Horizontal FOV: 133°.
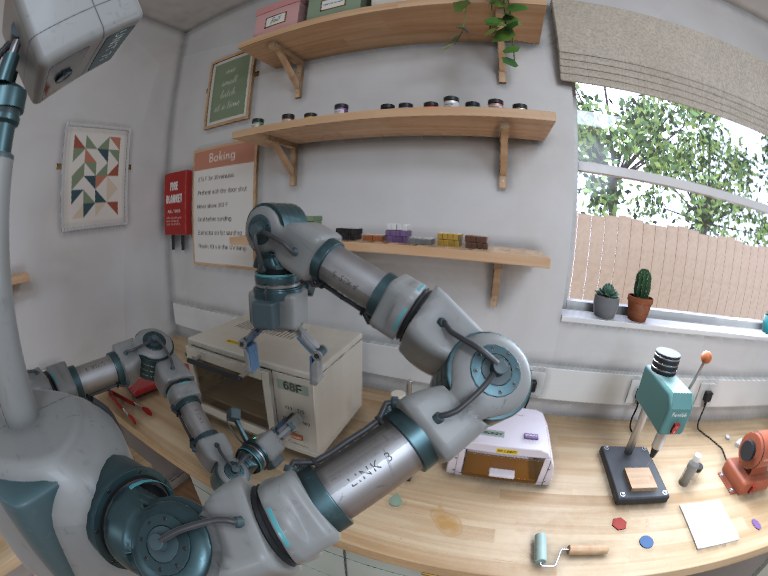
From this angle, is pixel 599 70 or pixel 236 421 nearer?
pixel 236 421

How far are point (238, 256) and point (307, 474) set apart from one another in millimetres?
1111

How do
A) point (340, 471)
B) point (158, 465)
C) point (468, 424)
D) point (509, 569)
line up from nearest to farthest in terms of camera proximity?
point (340, 471) → point (468, 424) → point (509, 569) → point (158, 465)

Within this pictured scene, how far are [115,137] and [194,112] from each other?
1.246ft

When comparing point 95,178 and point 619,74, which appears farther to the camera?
point 95,178

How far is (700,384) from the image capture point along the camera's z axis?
0.707 meters

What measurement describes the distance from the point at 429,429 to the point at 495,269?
23.76 inches

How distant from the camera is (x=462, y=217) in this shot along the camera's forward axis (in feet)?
3.023

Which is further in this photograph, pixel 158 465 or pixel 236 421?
pixel 158 465

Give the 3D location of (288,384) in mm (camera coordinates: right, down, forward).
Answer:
(-214, 216, 700)

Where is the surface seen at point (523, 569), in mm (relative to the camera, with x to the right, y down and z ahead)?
(259, 522, 418)

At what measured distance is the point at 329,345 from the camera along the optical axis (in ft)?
2.716

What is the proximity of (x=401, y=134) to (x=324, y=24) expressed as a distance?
412mm

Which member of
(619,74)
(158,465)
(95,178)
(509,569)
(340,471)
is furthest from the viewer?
(158,465)

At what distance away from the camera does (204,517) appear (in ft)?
0.674

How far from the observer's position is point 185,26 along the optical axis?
1059 millimetres

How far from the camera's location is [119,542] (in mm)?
162

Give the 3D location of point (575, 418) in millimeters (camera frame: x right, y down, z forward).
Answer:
(625, 426, 900)

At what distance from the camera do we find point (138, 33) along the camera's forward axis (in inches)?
34.71

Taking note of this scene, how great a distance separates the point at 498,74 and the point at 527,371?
88.3 centimetres

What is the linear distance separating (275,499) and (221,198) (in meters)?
1.230

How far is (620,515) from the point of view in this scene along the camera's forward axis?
1.601 feet

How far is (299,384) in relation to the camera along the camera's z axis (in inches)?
27.12
